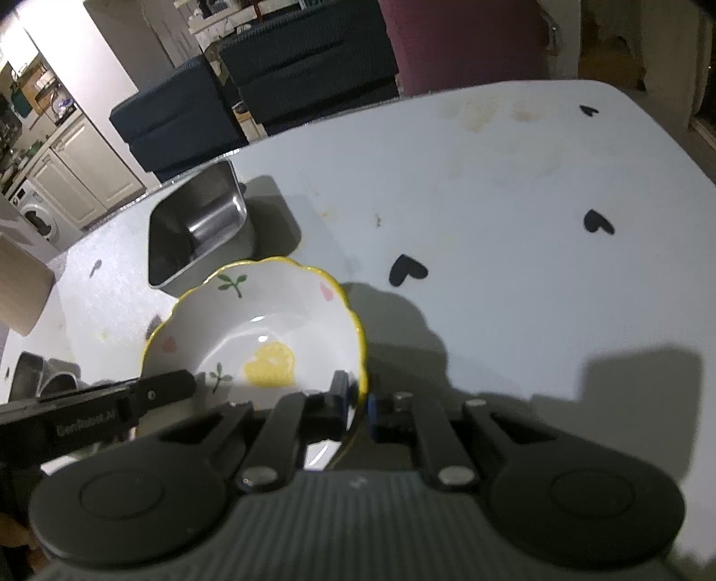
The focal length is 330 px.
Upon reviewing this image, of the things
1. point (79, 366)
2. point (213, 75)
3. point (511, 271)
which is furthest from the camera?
point (213, 75)

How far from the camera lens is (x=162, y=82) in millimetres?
500

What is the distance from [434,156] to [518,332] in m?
0.161

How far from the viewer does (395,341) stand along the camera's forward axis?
182mm

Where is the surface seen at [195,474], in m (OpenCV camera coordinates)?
(-0.031, 0.032, 0.051)

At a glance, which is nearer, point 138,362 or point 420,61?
point 138,362

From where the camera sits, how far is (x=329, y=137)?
30.1 centimetres

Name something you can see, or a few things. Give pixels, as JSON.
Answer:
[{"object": "washing machine", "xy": [38, 219]}]

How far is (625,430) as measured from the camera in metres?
0.122

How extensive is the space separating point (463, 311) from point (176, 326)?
16.4 cm

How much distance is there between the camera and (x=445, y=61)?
3.769 ft

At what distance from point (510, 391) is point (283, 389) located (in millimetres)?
117

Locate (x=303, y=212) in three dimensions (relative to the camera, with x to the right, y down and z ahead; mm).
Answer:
(-45, -73, 253)

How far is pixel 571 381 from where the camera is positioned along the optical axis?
14.4cm

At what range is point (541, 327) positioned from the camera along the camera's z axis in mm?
162

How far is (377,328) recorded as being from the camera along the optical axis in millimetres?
189

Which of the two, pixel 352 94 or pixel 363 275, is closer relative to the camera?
pixel 363 275

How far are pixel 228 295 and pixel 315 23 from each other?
65.4 centimetres
